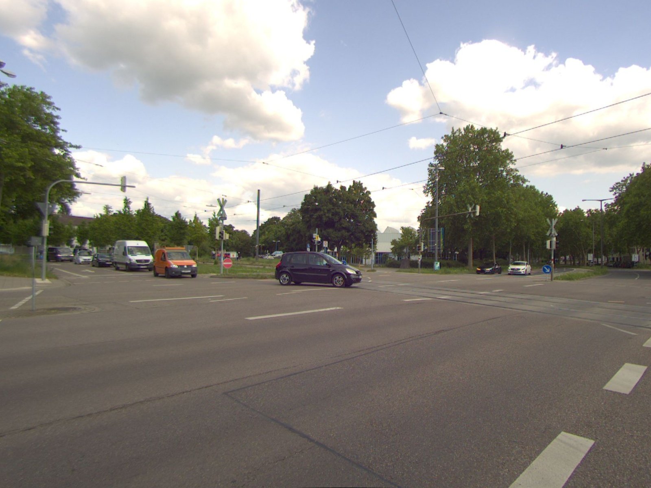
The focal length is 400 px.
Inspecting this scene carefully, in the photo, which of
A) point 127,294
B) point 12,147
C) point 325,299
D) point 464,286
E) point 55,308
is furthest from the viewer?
point 12,147

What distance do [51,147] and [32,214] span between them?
3252cm

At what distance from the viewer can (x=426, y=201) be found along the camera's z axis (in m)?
57.4

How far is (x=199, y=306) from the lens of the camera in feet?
33.7

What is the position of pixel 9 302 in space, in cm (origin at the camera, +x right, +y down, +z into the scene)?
(-809, 145, 1077)

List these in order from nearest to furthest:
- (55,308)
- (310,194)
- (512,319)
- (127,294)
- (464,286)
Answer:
(512,319)
(55,308)
(127,294)
(464,286)
(310,194)

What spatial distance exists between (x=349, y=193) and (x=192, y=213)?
22.8 meters

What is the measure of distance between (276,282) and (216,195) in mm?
11740

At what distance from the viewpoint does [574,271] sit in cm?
3248

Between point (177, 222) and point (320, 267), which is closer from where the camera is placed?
point (320, 267)

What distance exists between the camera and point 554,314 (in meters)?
9.71

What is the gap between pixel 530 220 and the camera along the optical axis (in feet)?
227

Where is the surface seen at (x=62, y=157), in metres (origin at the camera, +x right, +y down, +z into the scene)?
(-19.55, -6.16, 31.12)

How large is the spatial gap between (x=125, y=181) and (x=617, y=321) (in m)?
24.8

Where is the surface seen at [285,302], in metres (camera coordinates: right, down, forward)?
(-1.08, 1.55, 11.10)

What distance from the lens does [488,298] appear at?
44.2 feet

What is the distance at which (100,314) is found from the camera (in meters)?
9.00

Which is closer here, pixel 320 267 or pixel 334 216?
pixel 320 267

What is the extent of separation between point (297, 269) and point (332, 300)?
7.36 m

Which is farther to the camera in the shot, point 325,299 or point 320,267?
point 320,267

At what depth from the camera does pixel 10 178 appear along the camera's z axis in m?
31.8

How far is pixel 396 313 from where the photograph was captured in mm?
9432

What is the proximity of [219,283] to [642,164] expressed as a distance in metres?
45.4
